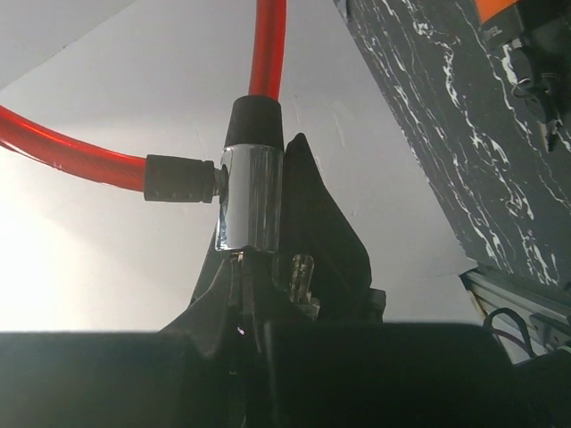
Between the surface at (187, 73) and the surface at (100, 169), how far is it in inches? Roughly is fine. Spell it out. Twenty-six inches
What is the direct line distance between the surface at (39, 247) and the surface at (404, 375) in inches? Roughly is fine. Spell it out. Thirty-six inches
How much distance lies between the surface at (563, 53) and the surface at (528, 247), point to point in inches? Roughly is fine. Spell it out. Nine inches
What's the camera depth reading for the surface at (563, 53) in inches? Roughly is fine. Spell it out. Nine inches
How far away does the surface at (187, 73) sit from the point where this was shot in inches? Roughly is fine. Spell it out. Twenty-nine inches
Between the surface at (528, 247) and the surface at (61, 109), what's closest to the camera? The surface at (528, 247)
Along the viewing direction, how far away is the surface at (39, 247) in inches? Roughly is fine. Spell it out. Thirty-one inches
